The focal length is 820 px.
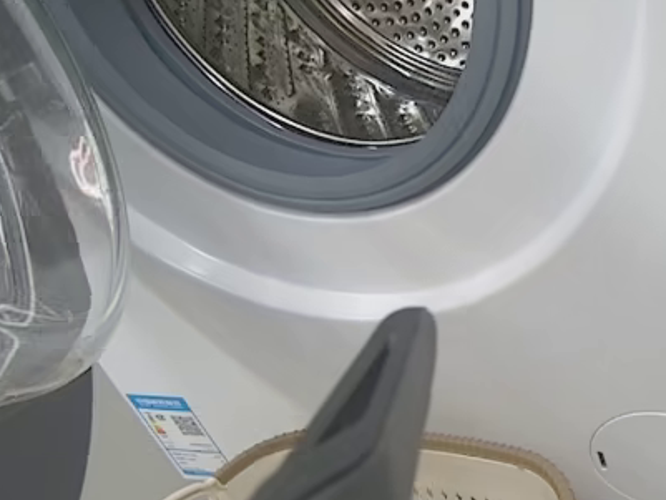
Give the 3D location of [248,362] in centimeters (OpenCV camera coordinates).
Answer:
(-6.0, 8.6, 67.0)

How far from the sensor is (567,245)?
0.46 m

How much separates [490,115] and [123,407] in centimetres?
67.3

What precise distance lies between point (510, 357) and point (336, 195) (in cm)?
15.6

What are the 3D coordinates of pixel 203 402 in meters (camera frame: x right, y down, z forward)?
(-0.101, 0.126, 0.738)

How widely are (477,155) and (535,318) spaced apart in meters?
0.11

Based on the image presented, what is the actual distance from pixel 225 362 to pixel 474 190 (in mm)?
280

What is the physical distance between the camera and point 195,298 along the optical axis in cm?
64.9

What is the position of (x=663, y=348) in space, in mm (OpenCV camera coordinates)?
(197, 62, 468)

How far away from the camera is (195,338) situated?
684 millimetres

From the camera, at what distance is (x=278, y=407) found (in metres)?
0.69

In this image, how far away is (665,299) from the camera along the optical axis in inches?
17.60

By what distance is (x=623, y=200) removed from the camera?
1.383 ft

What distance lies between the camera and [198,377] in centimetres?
71.6

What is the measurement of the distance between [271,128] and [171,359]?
241mm

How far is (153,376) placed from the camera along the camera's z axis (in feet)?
2.45

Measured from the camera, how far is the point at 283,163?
554mm
